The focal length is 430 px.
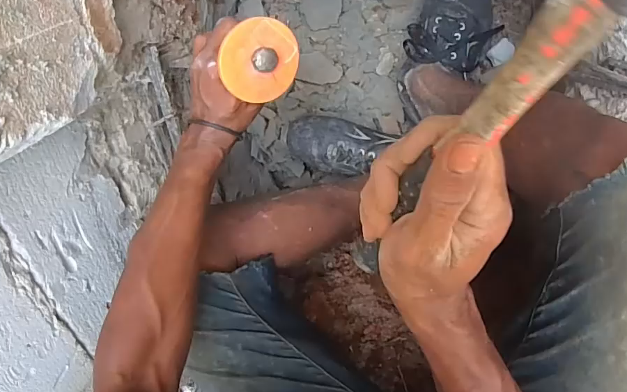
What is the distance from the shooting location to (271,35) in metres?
0.36

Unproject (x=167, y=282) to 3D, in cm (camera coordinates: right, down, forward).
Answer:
(-11.8, 6.5, 32.7)

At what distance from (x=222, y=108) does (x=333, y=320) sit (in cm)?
34.8

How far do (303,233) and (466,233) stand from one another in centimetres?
30.7

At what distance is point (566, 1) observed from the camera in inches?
4.24

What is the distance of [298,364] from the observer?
40.3 centimetres

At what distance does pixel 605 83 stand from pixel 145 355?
432 millimetres

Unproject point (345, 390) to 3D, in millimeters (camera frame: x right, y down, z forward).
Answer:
(30, 194, 398)

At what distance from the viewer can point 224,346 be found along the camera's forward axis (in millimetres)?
388

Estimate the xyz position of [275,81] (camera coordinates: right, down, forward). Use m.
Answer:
(-0.035, -0.103, 0.373)

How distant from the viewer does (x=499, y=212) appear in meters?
0.19

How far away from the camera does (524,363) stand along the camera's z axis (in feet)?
0.92

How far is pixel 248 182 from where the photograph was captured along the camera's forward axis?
733 mm

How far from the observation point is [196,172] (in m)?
0.37

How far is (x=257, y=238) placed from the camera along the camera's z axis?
1.497 feet

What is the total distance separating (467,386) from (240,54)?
30.9 cm
